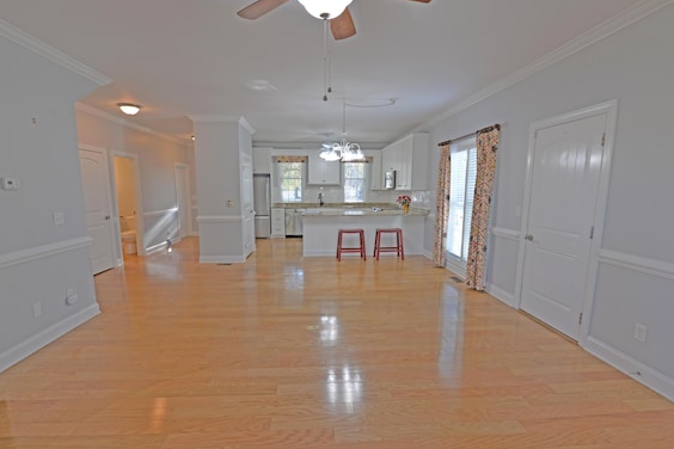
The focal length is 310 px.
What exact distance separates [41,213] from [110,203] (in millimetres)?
2770

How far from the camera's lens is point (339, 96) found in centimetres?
437

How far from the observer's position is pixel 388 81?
3.80m

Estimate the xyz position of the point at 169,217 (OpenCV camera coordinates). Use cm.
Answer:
(-411, -15, 735)

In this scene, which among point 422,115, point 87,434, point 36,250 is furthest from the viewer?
point 422,115

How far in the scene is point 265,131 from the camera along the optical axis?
7110mm

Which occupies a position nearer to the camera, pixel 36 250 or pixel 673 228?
pixel 673 228

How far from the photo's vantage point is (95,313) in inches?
128

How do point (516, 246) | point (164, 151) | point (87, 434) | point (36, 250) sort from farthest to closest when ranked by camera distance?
1. point (164, 151)
2. point (516, 246)
3. point (36, 250)
4. point (87, 434)

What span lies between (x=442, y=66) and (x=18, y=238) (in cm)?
426

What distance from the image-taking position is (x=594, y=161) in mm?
2722

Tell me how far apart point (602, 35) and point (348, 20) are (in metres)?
2.19

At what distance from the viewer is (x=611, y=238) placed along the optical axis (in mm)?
2559

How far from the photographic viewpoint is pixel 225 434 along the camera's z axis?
5.57 ft

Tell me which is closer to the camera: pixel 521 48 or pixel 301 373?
pixel 301 373

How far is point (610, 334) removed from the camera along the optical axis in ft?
8.34

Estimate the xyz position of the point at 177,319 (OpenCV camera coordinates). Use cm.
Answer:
(-172, 103, 321)

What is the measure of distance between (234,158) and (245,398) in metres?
4.38

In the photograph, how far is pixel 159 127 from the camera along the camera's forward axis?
6.16 metres

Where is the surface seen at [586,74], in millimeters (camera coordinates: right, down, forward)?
(2149, -1292, 2793)

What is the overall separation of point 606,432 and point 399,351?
4.32ft

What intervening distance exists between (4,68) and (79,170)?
3.41ft
